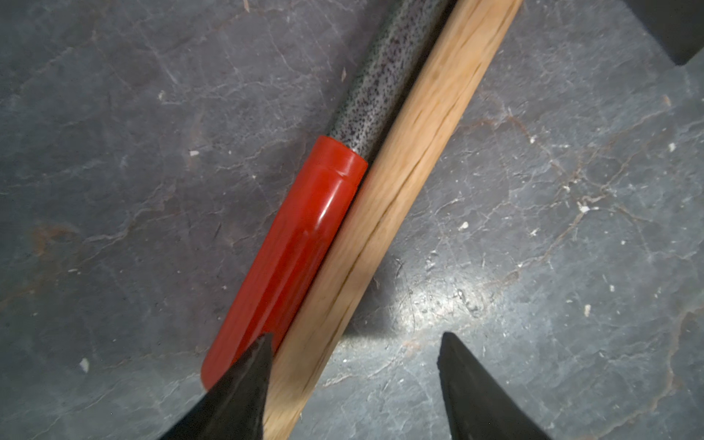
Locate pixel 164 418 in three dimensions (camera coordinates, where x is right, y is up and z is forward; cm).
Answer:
(-9.4, -9.4, 12.1)

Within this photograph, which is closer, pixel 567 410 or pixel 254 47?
pixel 254 47

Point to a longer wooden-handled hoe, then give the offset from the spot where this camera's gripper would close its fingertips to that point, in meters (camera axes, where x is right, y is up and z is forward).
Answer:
(419, 152), offset (0.028, 0.075, 0.009)

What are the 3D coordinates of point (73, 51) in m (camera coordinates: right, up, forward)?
(-0.126, 0.068, 0.110)

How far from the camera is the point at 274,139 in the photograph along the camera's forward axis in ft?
0.395

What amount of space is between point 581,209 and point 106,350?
0.838ft

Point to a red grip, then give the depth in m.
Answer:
(305, 235), 0.099 m

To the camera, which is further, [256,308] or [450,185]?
[450,185]

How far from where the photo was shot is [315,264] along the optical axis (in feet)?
0.339

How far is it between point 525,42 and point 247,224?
17.0cm

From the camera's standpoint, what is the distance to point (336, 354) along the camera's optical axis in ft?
0.421

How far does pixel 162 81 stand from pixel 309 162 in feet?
0.264

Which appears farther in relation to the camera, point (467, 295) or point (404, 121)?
point (467, 295)

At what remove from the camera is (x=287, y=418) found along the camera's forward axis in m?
0.106

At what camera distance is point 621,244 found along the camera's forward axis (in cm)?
14.2

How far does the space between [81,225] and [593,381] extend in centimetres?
28.3

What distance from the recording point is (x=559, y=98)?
0.440 ft

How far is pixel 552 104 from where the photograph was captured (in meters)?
0.134

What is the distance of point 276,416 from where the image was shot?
0.103 metres
